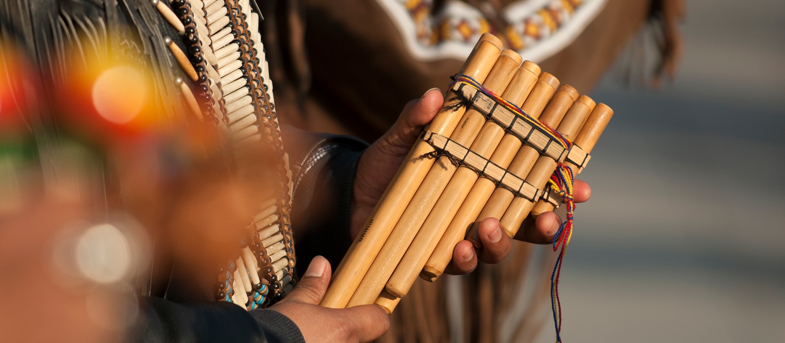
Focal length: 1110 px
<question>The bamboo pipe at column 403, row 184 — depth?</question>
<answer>34 inches</answer>
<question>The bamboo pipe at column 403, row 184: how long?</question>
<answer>10 inches</answer>
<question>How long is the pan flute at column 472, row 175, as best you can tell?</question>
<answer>10 inches</answer>
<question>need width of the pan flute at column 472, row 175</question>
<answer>5 inches</answer>
